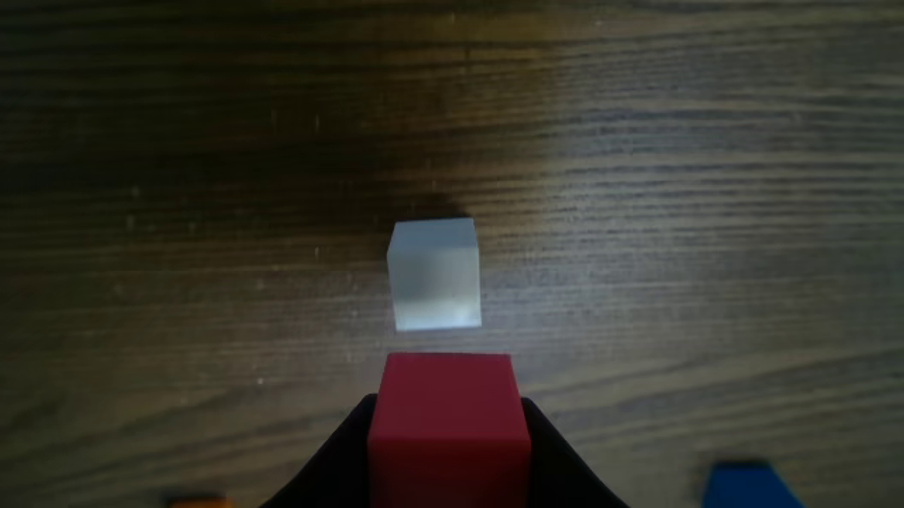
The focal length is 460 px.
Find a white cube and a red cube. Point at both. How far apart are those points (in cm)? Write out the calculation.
White cube: at (434, 275), depth: about 13.0 cm
Red cube: at (451, 418), depth: about 7.7 cm
Offset across the image: about 2.2 cm
Depth offset = 13.0 - 7.7 = 5.3 cm
Straight-line distance = sqrt(offset across the image^2 + depth offset^2) = sqrt(2.2^2 + 5.3^2) = 5.7 cm
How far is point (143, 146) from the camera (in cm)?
14.3
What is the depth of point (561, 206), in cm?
15.1
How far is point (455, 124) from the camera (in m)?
0.14
